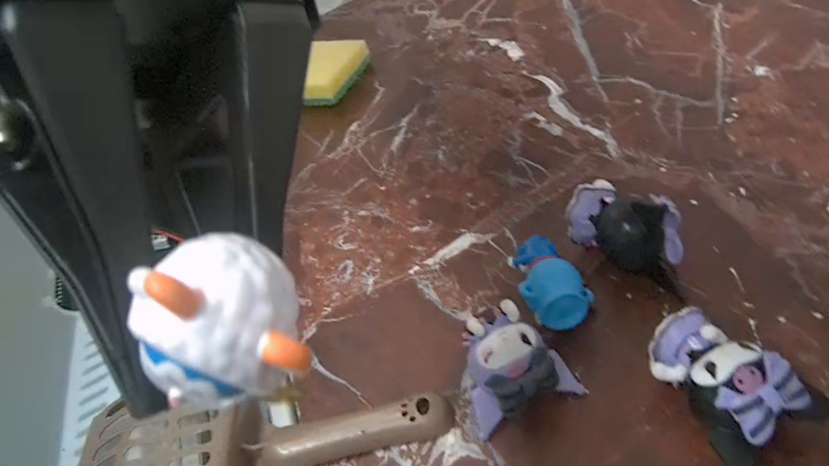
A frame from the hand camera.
- Quick check: width of the white-headed toy seen at x=213, y=330? Reply in plain English.
- To fit around the white-headed toy seen at x=213, y=330, the fingers should spread 2.9 cm.
- I want to know how far the white-headed toy seen at x=213, y=330 is from the camera. Reply in plain English.
- The distance between the lens and the white-headed toy seen at x=213, y=330 is 11.0 cm.
- distance camera the smooth blue toy seen at x=552, y=292
Reply in plain English.
- The z-distance from the camera to the smooth blue toy seen at x=552, y=292 is 31.6 cm.
